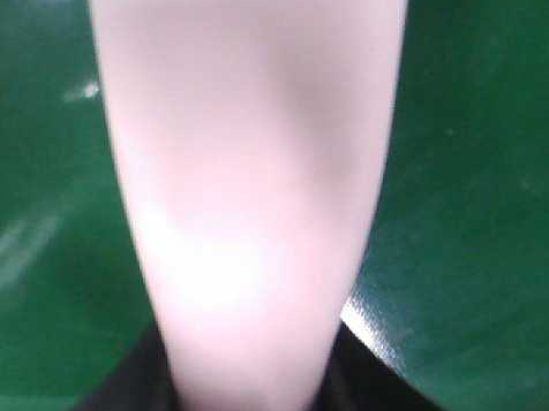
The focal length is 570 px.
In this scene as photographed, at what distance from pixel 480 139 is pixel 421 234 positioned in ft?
0.09

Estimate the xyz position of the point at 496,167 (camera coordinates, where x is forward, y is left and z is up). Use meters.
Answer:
(0.142, -0.054, 0.009)

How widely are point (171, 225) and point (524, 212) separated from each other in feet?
0.33

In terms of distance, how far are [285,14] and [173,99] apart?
0.061ft

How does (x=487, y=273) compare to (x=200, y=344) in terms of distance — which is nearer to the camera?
(x=200, y=344)

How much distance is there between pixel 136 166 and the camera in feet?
0.27

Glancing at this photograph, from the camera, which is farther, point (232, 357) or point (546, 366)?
point (546, 366)

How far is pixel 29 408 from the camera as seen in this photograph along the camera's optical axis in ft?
0.58

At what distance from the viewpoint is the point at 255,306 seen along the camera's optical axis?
0.278 ft

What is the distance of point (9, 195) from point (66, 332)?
4.6 cm

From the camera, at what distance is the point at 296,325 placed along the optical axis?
8.7 cm

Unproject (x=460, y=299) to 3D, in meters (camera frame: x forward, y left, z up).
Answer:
(0.159, -0.050, -0.025)

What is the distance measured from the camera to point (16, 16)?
4.87 inches

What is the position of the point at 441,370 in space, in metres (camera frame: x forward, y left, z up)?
(0.170, -0.048, -0.048)

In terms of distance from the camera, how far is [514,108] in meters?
0.14

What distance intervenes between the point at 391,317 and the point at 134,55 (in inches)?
4.38

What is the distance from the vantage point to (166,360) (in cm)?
8.9

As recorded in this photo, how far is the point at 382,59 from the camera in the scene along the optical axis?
89 mm

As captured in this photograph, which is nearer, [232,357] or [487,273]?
[232,357]

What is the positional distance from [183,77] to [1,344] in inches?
5.10

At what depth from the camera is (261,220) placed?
0.08 metres
